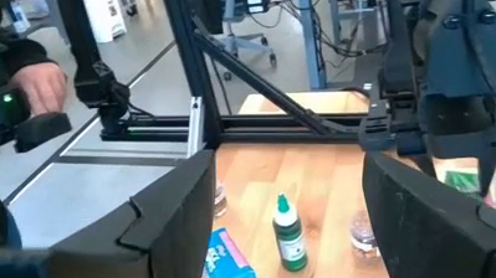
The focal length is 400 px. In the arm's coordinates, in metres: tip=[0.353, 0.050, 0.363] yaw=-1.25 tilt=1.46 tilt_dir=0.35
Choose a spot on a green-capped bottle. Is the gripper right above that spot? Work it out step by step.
Green-capped bottle: pixel (289, 233)
Where the gripper would land: below the picture
Gap right in the picture ≈ -0.033 m
Gap up in the picture ≈ 0.272 m
Picture right, in the arm's axes = (cos(yaw), sin(yaw)) = (cos(-1.25), sin(-1.25)) = (0.315, -0.949)
Picture up, in the arm's axes = (-sin(yaw), cos(yaw)) = (0.949, 0.315)
Move = gap right × picture right + gap up × picture up = -0.033 × (0.315, -0.949) + 0.272 × (0.949, 0.315) = (0.248, 0.117) m
Goal = tip + move = (0.353, 0.050) + (0.248, 0.117) = (0.601, 0.167) m
Distance to move = √(0.248² + 0.117²) = 0.274 m
Lined up (within 0.02 m)? 0.274 ≥ 0.02, so no
